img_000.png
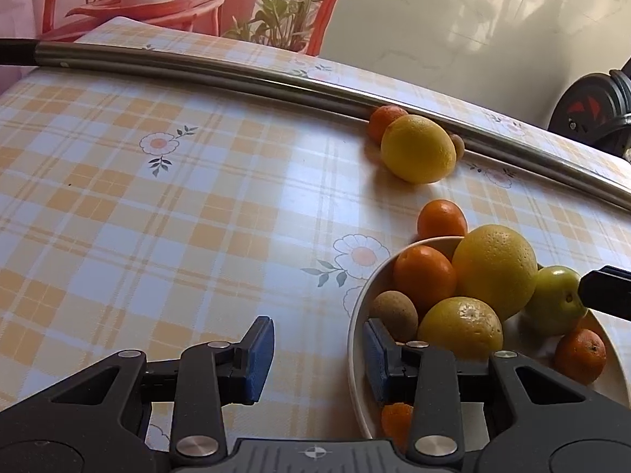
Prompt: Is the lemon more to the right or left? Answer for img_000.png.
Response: Right

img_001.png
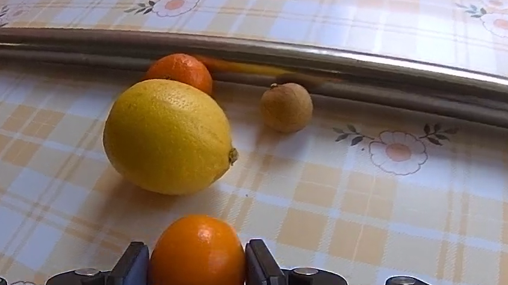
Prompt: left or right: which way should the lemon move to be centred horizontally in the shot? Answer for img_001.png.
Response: Right

